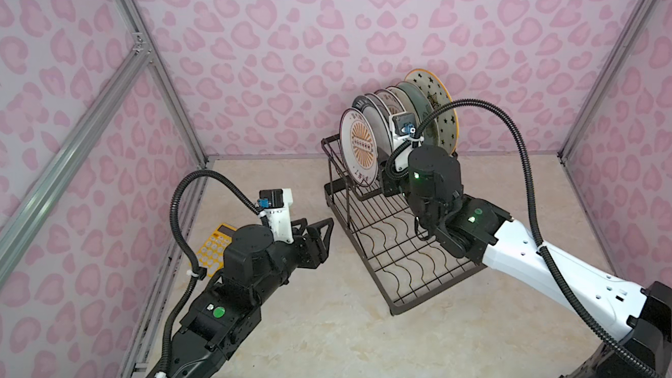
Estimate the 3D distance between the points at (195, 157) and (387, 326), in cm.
80.8
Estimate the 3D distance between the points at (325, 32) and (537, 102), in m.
0.642
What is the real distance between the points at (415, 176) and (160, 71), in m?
0.819
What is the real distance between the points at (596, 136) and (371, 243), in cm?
73.6
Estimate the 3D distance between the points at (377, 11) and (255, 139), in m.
0.550
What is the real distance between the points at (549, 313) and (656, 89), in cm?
58.2
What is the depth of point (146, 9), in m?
0.904
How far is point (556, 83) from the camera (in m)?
1.072
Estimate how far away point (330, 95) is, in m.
1.094
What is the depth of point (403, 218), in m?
1.056
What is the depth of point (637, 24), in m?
0.906
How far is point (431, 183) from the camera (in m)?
0.523
